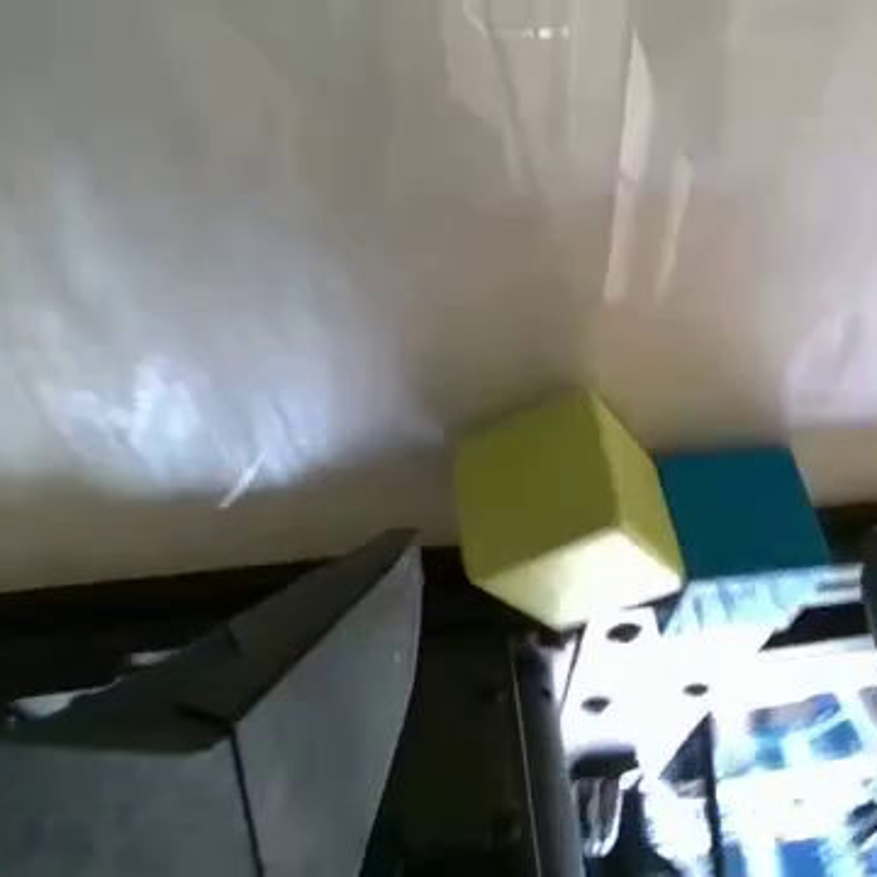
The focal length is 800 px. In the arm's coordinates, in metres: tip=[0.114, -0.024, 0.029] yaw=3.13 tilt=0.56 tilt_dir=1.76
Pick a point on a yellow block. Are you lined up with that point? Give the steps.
Yellow block: at (561, 507)
Going straight down, the gripper lands at: (588, 353)
Gap right in the picture ≈ -0.008 m
Gap up in the picture ≈ -0.014 m
Picture right, in the arm's axes = (cos(yaw), sin(yaw)) = (cos(3.13), sin(3.13)) = (-1.000, 0.012)
Picture up, in the arm's axes = (-sin(yaw), cos(yaw)) = (-0.012, -1.000)
Move = gap right * picture right + gap up * picture up = -0.008 * (-1.000, 0.012) + (-0.014) * (-0.012, -1.000) = (0.008, 0.014) m
New position = tip + move = (0.114, -0.024) + (0.008, 0.014) = (0.122, -0.010) m
Length of the move = sqrt(0.008^2 + 0.014^2) = 0.016 m
Lined up (within 0.02 m)? 0.016 < 0.02, so yes
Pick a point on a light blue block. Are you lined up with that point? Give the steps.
Light blue block: at (739, 515)
Going straight down, the gripper lands at: (588, 353)
Gap right in the picture ≈ 0.029 m
Gap up in the picture ≈ -0.037 m
Picture right, in the arm's axes = (cos(yaw), sin(yaw)) = (cos(3.13), sin(3.13)) = (-1.000, 0.012)
Picture up, in the arm's axes = (-sin(yaw), cos(yaw)) = (-0.012, -1.000)
Move = gap right * picture right + gap up * picture up = 0.029 * (-1.000, 0.012) + (-0.037) * (-0.012, -1.000) = (-0.029, 0.037) m
New position = tip + move = (0.114, -0.024) + (-0.029, 0.037) = (0.085, 0.013) m
Length of the move = sqrt((-0.029)^2 + 0.037^2) = 0.047 m
Lined up (within 0.02 m)? 0.047 >= 0.02, so no
